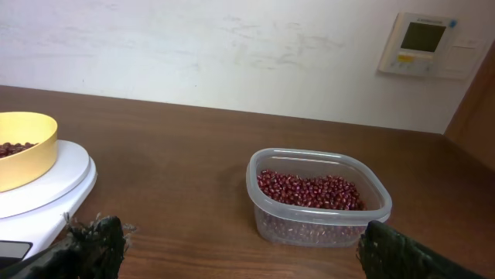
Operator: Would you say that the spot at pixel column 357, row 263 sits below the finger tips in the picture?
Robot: yes
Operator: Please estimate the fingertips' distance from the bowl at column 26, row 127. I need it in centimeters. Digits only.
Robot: 36.4
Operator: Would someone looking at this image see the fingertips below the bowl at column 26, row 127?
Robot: yes
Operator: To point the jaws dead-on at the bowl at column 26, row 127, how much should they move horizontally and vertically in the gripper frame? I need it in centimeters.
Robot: left 28.3, then down 4.8
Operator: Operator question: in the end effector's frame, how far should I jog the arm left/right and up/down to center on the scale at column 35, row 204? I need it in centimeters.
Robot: left 22.3, then down 10.0
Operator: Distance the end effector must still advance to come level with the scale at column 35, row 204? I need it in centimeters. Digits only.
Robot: 13.6
